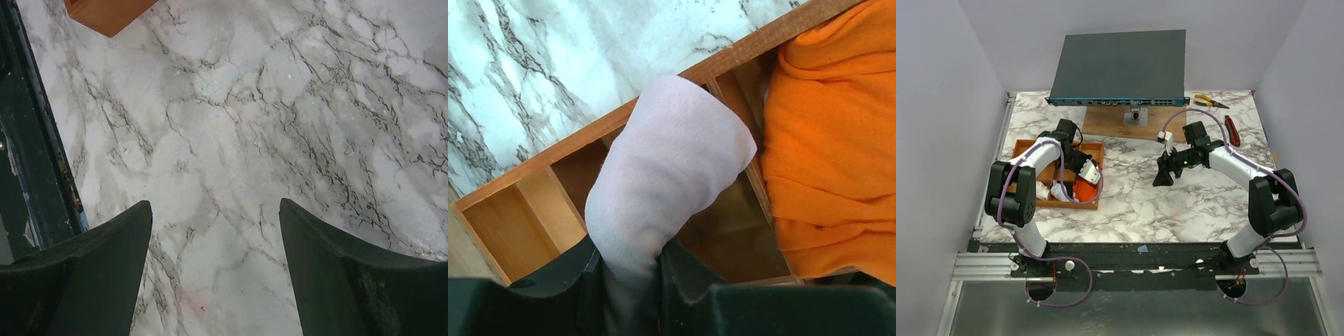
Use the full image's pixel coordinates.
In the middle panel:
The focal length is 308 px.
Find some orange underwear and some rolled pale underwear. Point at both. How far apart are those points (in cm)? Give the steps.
Orange underwear: pixel (829, 156), depth ~ 9.9 cm
Rolled pale underwear: pixel (665, 171), depth ~ 9.0 cm
Difference in the image plane ~ 5.4 cm
Depth difference = 9.9 - 9.0 = 0.9 cm
Straight-line distance = sqrt(difference in the image plane**2 + depth difference**2) = sqrt(5.4**2 + 0.9**2) = 5.5 cm
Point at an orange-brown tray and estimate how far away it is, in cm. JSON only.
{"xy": [544, 154], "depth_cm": 14.1}
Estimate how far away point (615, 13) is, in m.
0.15
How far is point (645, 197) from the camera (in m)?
0.09
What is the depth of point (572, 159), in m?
0.16
